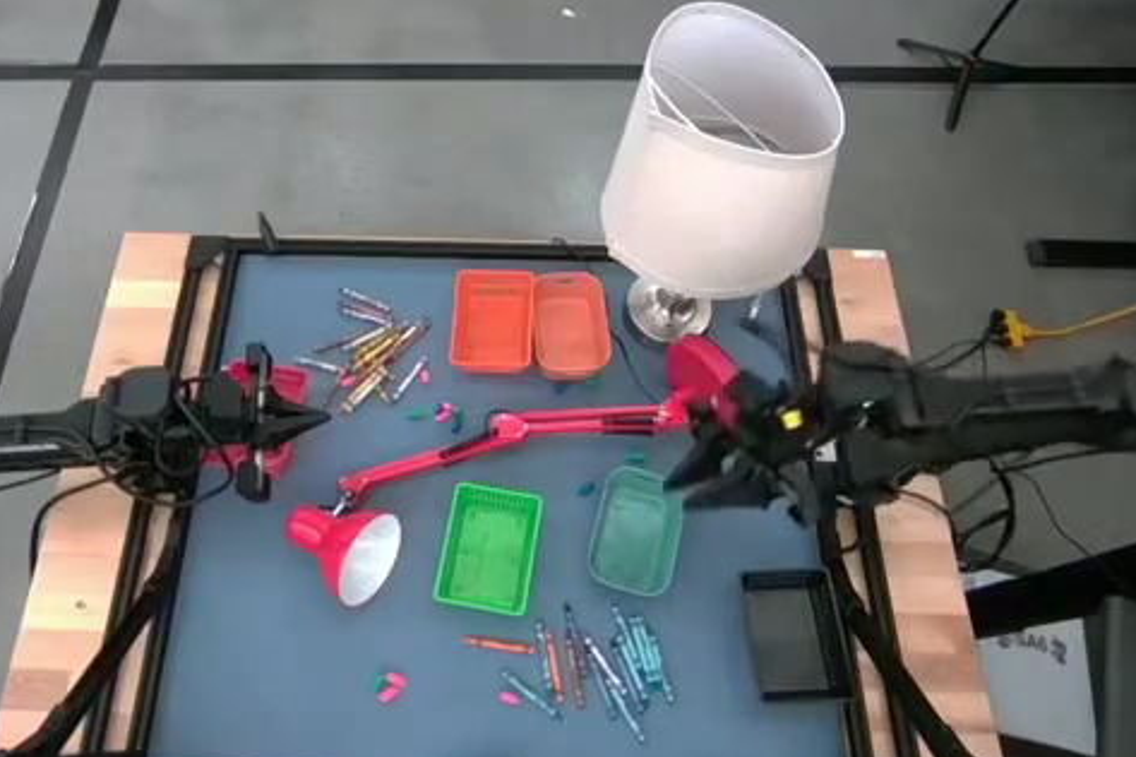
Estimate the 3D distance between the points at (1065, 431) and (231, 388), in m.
0.882
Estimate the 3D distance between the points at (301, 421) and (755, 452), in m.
0.497
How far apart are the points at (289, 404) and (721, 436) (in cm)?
48.1
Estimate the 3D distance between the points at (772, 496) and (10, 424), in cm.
82.4
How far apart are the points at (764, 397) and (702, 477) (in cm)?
11.7
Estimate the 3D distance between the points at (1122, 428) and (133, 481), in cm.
108.1
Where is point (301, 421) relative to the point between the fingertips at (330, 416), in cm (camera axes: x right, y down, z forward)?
-3.1, 0.5, -1.3
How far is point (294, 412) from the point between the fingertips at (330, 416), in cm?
4.2
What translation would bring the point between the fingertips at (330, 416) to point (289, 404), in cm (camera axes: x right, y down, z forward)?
-4.5, -1.4, -1.0
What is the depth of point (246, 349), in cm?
89.7
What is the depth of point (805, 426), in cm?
72.4
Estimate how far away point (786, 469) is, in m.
0.673
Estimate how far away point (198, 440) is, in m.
0.872
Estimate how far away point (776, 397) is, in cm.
68.5
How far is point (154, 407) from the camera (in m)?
0.793
